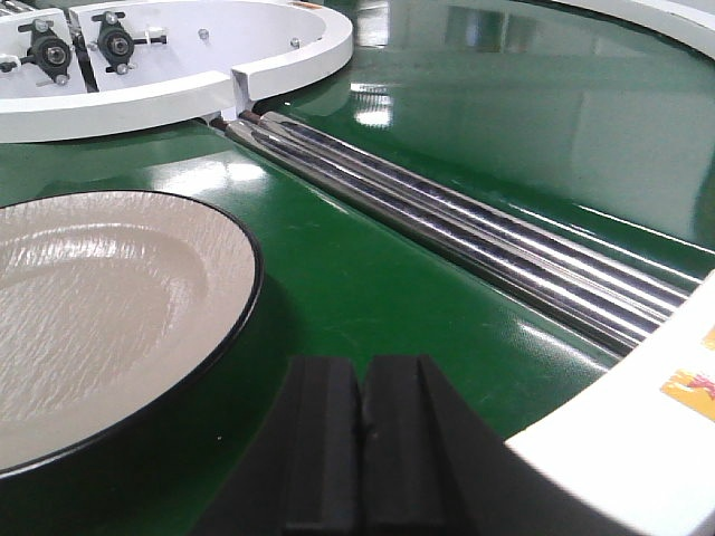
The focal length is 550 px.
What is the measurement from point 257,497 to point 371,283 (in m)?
0.288

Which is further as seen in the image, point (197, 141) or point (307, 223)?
point (197, 141)

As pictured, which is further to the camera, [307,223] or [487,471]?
[307,223]

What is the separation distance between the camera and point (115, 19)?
38.76 inches

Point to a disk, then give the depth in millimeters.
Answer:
(102, 324), 307 millimeters

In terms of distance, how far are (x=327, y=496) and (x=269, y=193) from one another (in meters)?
0.408

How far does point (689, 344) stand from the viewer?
27.3 cm

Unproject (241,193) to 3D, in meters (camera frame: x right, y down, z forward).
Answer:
(-0.099, -0.049, 0.468)

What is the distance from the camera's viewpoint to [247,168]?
509 millimetres

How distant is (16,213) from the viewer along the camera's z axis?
1.143ft

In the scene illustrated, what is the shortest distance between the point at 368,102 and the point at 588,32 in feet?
1.553

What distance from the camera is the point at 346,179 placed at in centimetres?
49.4

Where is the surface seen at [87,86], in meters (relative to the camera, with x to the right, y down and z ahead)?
(-0.493, -0.301, 1.011)

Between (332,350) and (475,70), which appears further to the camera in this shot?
(475,70)

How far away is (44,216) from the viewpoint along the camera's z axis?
35.2 cm

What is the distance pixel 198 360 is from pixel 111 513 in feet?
0.235

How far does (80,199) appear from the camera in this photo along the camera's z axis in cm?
36.1

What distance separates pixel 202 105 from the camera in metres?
0.594
